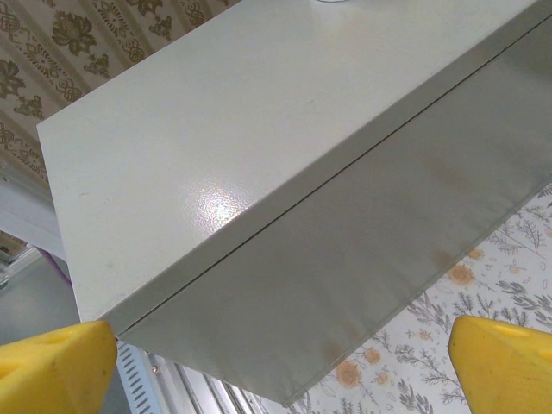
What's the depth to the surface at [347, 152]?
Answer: 17.5 cm
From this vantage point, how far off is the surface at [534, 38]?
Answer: 21.2 cm
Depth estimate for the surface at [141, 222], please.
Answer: 17.4 cm
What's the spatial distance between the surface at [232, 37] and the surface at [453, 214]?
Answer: 26.0 cm
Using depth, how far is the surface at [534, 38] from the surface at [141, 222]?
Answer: 26.4 cm
